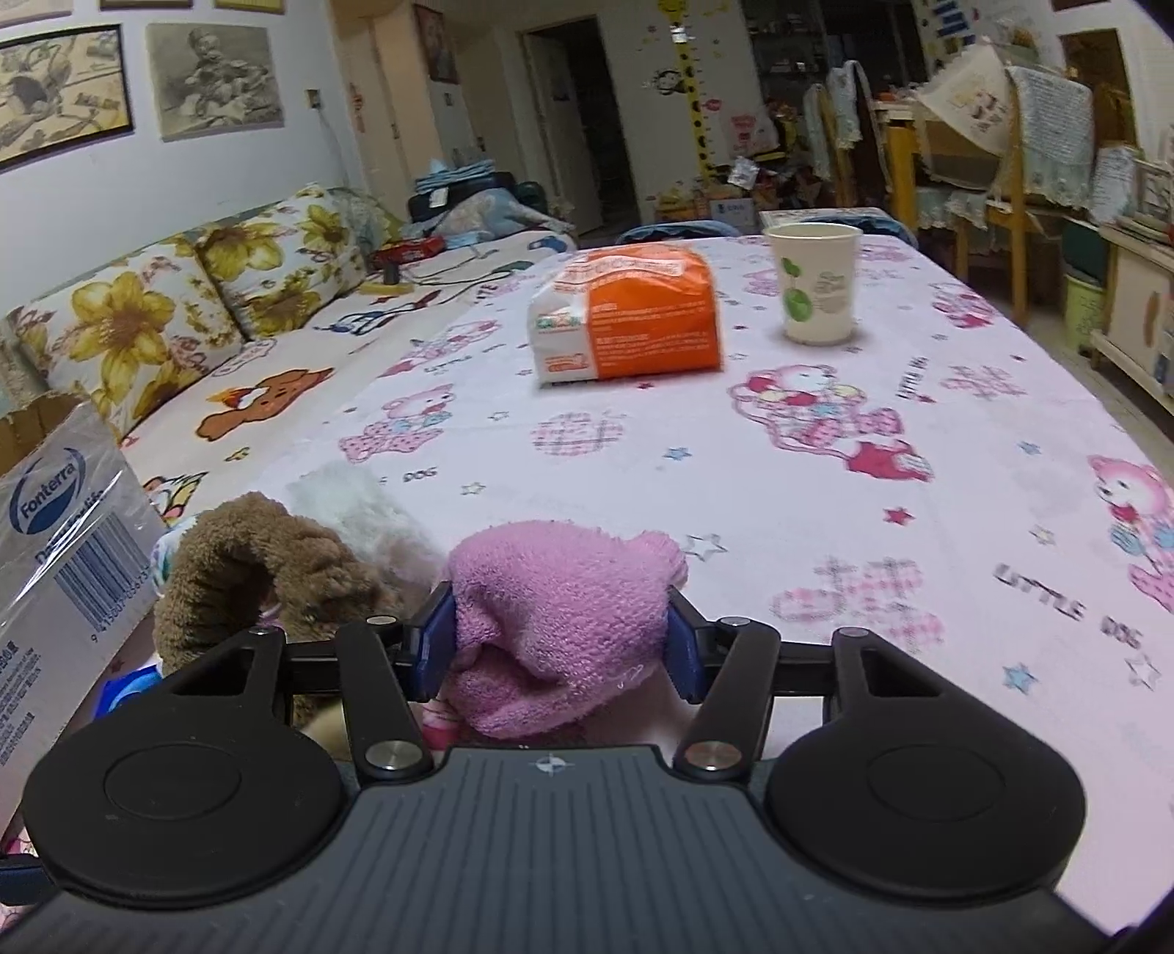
Looking through the camera, the paper cup at [813, 253] is about 28.5cm away.
To fit around the orange-and-white packet at [629, 310], the fingers should spread 11.0cm.
Of the pink terry cloth at [560, 607] and the orange-and-white packet at [629, 310], nearest the camera position is the pink terry cloth.
